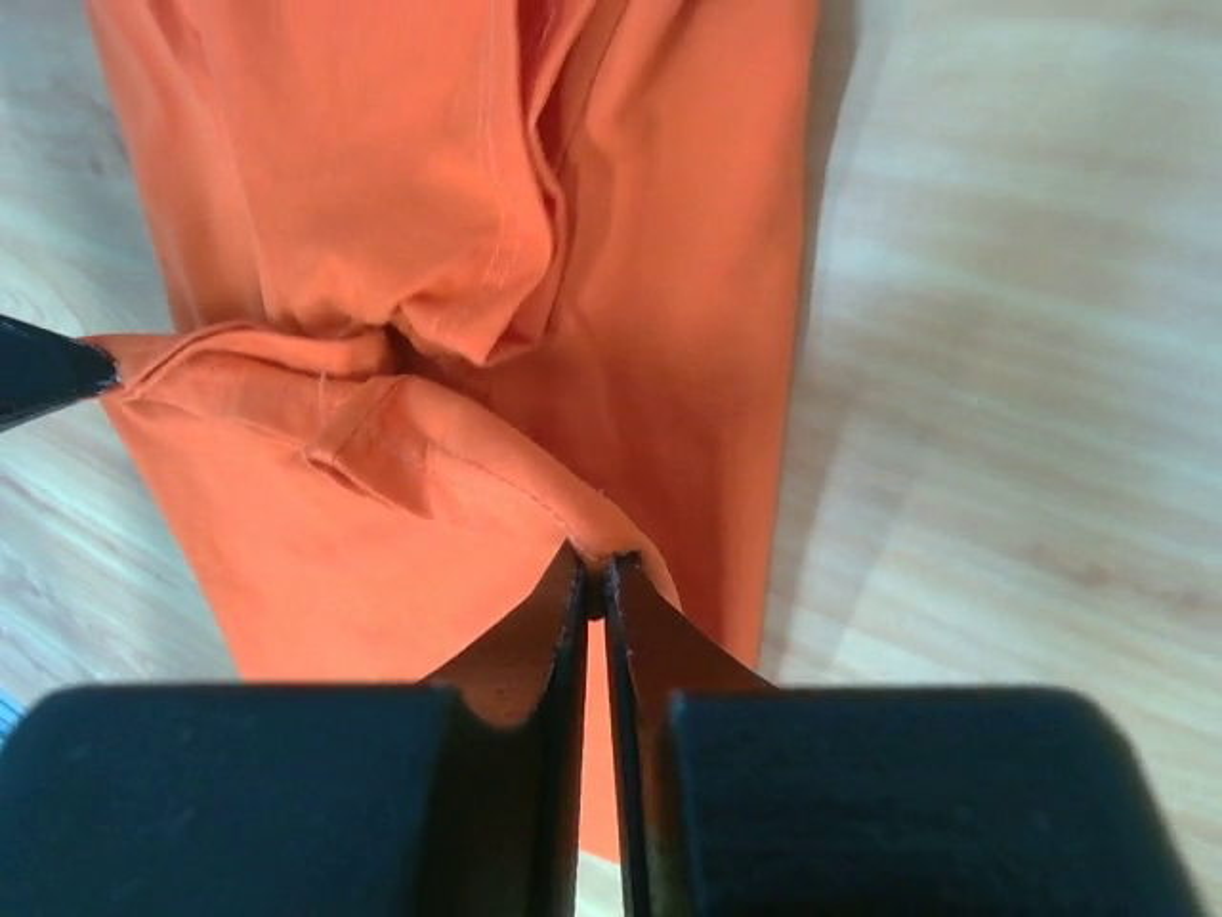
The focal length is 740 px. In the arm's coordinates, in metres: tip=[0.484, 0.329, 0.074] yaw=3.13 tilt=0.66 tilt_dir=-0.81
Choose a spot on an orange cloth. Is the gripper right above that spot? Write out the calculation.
Orange cloth: at (478, 243)
Where the gripper would land: (677, 480)
Offset right in the image ≈ -0.049 m
Offset up in the image ≈ 0.054 m
Image right, in the arm's axes = (cos(yaw), sin(yaw)) = (cos(3.13), sin(3.13)) = (-1.000, 0.012)
Image up, in the arm's axes = (-sin(yaw), cos(yaw)) = (-0.012, -1.000)
Move = offset right · image right + offset up · image up = -0.049 · (-1.000, 0.012) + 0.054 · (-0.012, -1.000) = (0.048, -0.055) m
Target = tip + move = (0.484, 0.329) + (0.048, -0.055) = (0.532, 0.274) m
Distance to move = √(0.048² + (-0.055)²) = 0.073 m
Lined up (within 0.02 m)? 0.073 ≥ 0.02, so no
